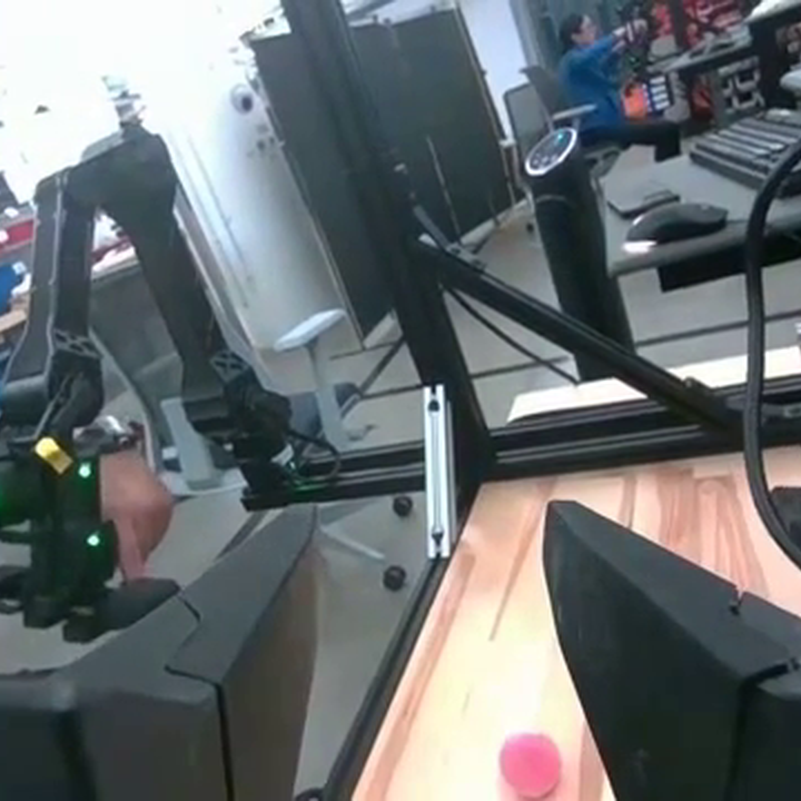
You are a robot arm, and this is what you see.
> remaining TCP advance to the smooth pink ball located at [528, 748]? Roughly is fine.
8 inches
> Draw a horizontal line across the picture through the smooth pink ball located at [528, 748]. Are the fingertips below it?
No
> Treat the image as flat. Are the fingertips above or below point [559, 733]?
Above
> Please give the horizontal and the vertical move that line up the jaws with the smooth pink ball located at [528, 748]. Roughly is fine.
Right 3 inches; down 10 inches
